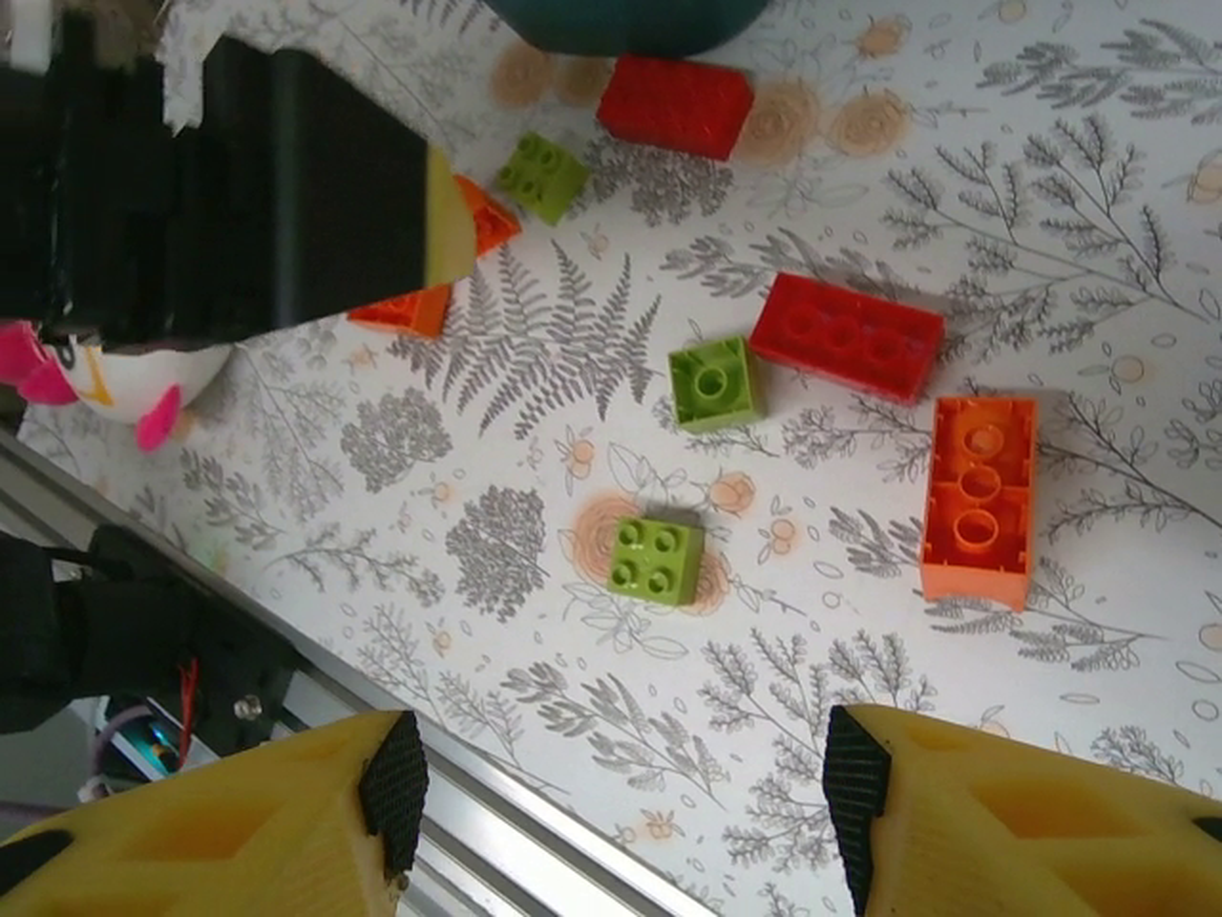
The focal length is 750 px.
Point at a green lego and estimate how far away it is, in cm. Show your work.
Location: (545, 176)
Edge pixels: (515, 157), (572, 198)
Apparent size = √((572 - 515)² + (198 - 157)²) = 70 px
Actual size ≈ 3.4 cm
Depth = focal length · actual size / apparent size = 750 · 3.4 / 70 = 36.4 cm
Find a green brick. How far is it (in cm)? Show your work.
Location: (718, 392)
Edge pixels: (706, 345), (723, 425)
Apparent size = √((723 - 706)² + (425 - 345)²) = 82 px
Actual size ≈ 3.3 cm
Depth = focal length · actual size / apparent size = 750 · 3.3 / 82 = 30.2 cm
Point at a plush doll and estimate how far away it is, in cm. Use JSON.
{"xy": [146, 390], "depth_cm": 40.9}
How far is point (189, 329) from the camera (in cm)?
15.0
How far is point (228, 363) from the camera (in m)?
0.46
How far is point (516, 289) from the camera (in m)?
0.37
